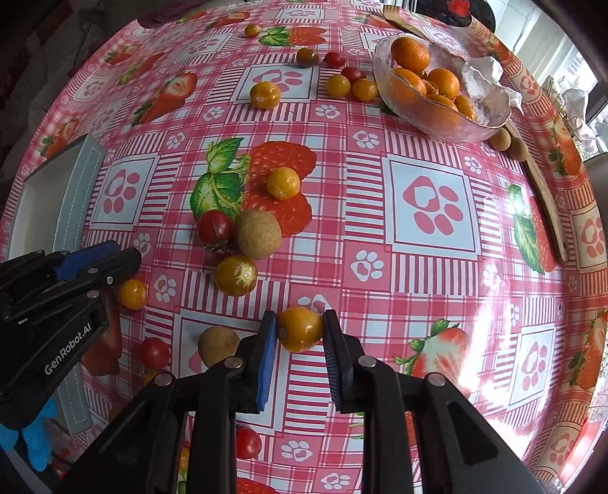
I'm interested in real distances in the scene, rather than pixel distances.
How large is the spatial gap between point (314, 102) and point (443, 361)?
8.37 inches

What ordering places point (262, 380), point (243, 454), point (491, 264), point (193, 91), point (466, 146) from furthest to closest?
1. point (193, 91)
2. point (466, 146)
3. point (491, 264)
4. point (243, 454)
5. point (262, 380)

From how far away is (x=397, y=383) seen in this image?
0.212ft

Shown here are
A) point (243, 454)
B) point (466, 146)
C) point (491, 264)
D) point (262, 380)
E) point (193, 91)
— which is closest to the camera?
point (262, 380)

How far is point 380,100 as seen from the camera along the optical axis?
6.26 inches

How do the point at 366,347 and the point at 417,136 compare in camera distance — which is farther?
the point at 417,136

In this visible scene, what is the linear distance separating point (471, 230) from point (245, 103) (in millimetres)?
205

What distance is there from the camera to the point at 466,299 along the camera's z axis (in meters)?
0.122

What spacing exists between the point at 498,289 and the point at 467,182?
0.084 metres

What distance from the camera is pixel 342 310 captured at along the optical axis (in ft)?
0.417

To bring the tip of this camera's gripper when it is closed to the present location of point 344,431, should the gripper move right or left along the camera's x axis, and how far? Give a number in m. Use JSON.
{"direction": "right", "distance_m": 0.027}

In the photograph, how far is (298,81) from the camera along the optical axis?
16.9 centimetres

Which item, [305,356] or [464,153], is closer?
[305,356]

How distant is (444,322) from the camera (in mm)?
121

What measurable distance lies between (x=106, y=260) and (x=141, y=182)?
82 millimetres

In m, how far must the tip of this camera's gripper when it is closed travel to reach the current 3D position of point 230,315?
0.041

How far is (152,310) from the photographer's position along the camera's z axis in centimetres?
13.3

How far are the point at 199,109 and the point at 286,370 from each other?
222 mm

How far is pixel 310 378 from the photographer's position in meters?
0.120

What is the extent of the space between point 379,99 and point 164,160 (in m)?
0.190

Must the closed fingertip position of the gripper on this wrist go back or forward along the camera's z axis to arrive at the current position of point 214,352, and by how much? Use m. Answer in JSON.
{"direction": "back", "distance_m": 0.022}

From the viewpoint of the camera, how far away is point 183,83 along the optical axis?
181 mm

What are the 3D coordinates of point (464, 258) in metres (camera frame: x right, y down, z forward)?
(0.111, -0.001, 0.128)

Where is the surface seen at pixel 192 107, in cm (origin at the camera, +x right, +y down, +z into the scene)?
(-9.9, -14.3, 17.0)

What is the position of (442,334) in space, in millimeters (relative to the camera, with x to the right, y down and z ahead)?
(89, 47, 119)

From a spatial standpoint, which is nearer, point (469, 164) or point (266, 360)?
point (266, 360)

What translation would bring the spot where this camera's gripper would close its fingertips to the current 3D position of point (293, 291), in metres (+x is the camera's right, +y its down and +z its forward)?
(-0.004, -0.019, 0.002)
